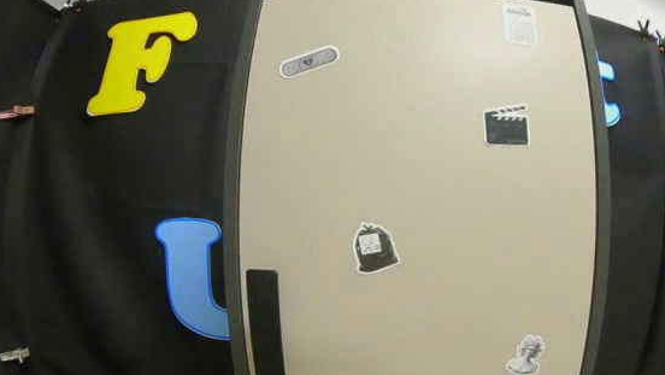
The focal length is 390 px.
1. The tall beige shoe cabinet door at (421, 256): more than 670 millimeters from the lens or not?
(A) Yes
(B) No
(B)
2. Let me know the depth of point (489, 246).
(A) 650 millimeters
(B) 338 millimeters
(B)
3. Report the depth value at point (564, 257).
(A) 861 millimeters
(B) 328 millimeters
(C) 531 millimeters
(D) 202 millimeters
(B)
